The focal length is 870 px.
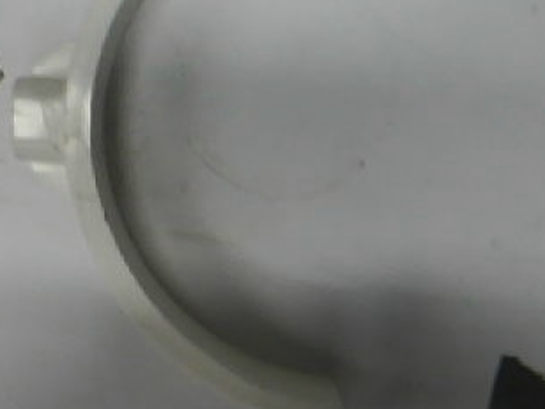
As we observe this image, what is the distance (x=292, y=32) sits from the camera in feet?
0.639

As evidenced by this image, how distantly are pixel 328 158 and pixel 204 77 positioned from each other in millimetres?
33

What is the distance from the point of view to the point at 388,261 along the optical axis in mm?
198

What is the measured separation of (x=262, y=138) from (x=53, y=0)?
0.056m

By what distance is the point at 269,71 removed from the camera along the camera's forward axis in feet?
0.639

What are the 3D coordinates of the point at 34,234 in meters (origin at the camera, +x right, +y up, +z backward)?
(-0.054, -0.007, -0.195)

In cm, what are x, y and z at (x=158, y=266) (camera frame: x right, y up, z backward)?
(-2.6, -1.4, -19.6)

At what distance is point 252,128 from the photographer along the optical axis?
195 mm

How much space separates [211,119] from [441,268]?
6.2 centimetres

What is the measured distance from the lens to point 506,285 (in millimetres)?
200

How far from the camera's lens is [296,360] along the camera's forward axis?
0.200 metres

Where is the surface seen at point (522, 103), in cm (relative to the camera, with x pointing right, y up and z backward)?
(5.5, 2.2, -19.8)

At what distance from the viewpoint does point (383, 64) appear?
0.642 feet

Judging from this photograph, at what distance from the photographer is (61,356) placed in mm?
197

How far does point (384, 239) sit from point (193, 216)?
43 millimetres

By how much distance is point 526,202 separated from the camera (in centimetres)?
19.9

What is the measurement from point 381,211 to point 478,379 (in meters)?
0.045

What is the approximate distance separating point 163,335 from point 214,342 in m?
0.012
